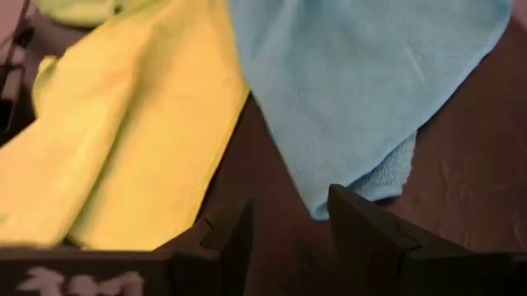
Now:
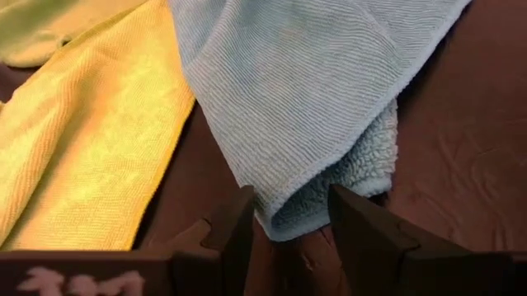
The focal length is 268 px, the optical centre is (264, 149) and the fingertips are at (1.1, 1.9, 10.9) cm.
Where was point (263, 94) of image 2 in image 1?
[314, 104]
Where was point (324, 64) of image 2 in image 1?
[367, 87]
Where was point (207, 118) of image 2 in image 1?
[267, 119]
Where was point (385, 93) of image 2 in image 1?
[411, 123]
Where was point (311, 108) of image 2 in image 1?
[353, 124]
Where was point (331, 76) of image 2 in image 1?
[371, 99]
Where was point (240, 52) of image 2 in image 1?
[296, 60]
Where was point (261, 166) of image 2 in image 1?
[312, 168]
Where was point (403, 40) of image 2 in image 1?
[431, 77]
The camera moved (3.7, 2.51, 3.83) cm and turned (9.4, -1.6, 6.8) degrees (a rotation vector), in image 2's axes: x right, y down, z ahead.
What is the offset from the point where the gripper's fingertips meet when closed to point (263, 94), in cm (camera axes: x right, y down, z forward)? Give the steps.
In image 1: (314, 104)
Lens distortion: small
Without the rotation = (314, 104) rotated by (-9.4, 1.6, -6.8) degrees = (318, 142)
Disparity in x = 318 - 263 = 55 px
Pixels from centre = 318 - 264 = 54 px
Depth = (focal length * move right - pixels from centre * move ahead) / disparity = (268 * 3.7 - 54 * 3.83) / 55 = (991.6 - 206.82) / 55 = 784.78 / 55 = 14.3 cm
Right of the camera = (x - centre x) * depth / focal length = (263 - 264) * 14.3 / 268 = -0.1 cm
Down from the camera = (y - centre y) * depth / focal length = (94 - 149) * 14.3 / 268 = -2.9 cm
Offset = (right, down, depth) - fingertips = (-0.1, -2.9, 14.3) - (1.1, 1.9, 10.9) = (-1.2, -4.8, 3.4) cm
If I closed now, would that point be between the fingertips? no
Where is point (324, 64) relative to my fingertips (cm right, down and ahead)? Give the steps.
In image 1: (367, 87)
Lens distortion: small
Without the rotation = (367, 87) rotated by (-9.4, 1.6, -6.8) degrees = (367, 120)
Disparity in y = 120 - 64 = 56 px
Pixels from centre = 120 - 149 = -29 px
Depth = (focal length * move down - pixels from centre * move ahead) / disparity = (268 * 2.51 - (-29) * 3.83) / 56 = (672.68 - (-111.07)) / 56 = 783.75 / 56 = 14.0 cm
Right of the camera = (x - centre x) * depth / focal length = (324 - 264) * 14.0 / 268 = 3.1 cm
Down from the camera = (y - centre y) * depth / focal length = (64 - 149) * 14.0 / 268 = -4.4 cm
Offset = (right, down, depth) - fingertips = (3.1, -4.4, 14.0) - (1.1, 1.9, 10.9) = (2.0, -6.3, 3.1) cm
If I closed now, would that point be between the fingertips? no
